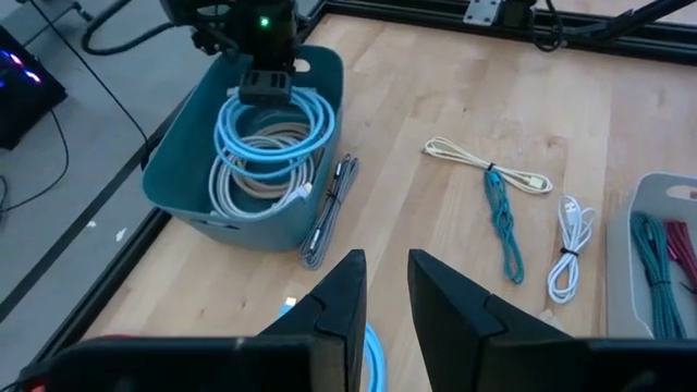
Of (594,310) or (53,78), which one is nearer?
(594,310)

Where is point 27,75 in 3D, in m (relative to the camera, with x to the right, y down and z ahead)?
(-1.792, -0.687, 1.934)

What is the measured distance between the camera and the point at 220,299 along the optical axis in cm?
42.7

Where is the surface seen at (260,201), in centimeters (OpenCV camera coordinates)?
(-12.5, 0.3, 48.7)

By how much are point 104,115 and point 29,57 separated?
51.0cm

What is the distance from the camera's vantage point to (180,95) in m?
1.98

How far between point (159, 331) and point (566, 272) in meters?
0.48

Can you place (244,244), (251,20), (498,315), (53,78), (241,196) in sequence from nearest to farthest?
(498,315)
(251,20)
(244,244)
(241,196)
(53,78)

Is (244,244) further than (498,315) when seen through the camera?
Yes

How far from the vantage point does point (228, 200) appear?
46.7cm

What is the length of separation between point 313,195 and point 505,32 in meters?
0.48

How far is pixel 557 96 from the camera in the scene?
54.0cm

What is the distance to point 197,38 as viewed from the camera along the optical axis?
0.37 m

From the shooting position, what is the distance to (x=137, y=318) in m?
0.42

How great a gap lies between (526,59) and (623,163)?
0.777 feet

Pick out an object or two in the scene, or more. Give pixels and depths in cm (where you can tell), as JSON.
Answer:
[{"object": "light-blue coiled cable", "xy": [272, 124]}, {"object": "pale beige coil", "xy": [256, 186], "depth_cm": 47.2}]

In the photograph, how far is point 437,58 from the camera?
2.025ft

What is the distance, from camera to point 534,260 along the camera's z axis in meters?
0.41
